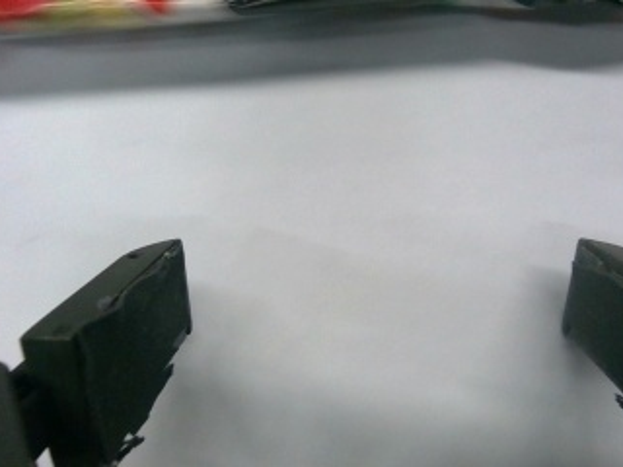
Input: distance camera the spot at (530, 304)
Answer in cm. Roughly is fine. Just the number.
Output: 11
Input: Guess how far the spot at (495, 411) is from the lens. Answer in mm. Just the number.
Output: 99
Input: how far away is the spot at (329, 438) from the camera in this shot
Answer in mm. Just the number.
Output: 101
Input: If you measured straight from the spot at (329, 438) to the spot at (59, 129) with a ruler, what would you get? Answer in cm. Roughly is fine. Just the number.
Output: 12
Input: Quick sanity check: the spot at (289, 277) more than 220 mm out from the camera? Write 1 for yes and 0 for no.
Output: 0
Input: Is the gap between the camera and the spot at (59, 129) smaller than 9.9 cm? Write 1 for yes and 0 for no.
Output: 0
